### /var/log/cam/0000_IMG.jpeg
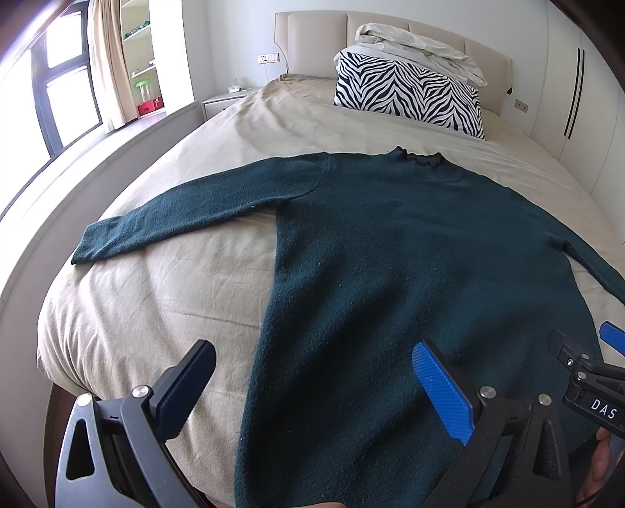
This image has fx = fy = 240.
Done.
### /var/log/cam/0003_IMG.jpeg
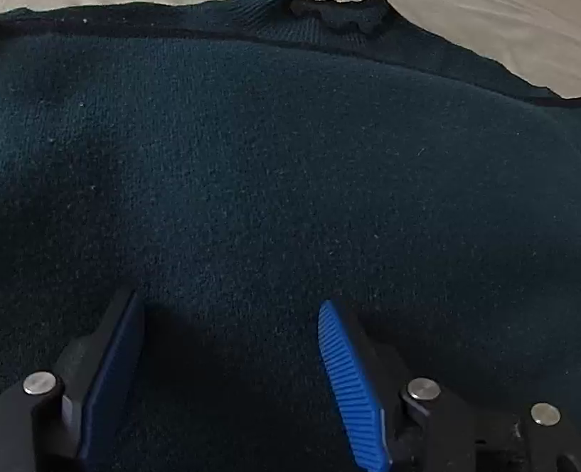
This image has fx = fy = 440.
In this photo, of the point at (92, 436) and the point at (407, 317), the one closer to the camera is the point at (92, 436).
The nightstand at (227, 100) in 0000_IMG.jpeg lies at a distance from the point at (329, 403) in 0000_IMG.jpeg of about 1961 mm.
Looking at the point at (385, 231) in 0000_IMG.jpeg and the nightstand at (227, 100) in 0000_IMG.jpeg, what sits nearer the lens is the point at (385, 231) in 0000_IMG.jpeg.
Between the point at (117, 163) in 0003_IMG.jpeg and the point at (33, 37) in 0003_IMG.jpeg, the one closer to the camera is the point at (117, 163) in 0003_IMG.jpeg.
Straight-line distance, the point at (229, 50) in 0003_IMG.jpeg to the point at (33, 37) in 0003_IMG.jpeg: 92 mm.
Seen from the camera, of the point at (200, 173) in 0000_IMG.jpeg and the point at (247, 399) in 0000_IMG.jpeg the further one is the point at (200, 173) in 0000_IMG.jpeg.
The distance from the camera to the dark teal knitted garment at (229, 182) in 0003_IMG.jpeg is 143 mm.
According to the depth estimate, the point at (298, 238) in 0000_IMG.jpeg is 254 mm from the camera.
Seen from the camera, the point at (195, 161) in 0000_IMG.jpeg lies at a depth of 393 mm.
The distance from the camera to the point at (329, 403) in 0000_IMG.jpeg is 153 mm.
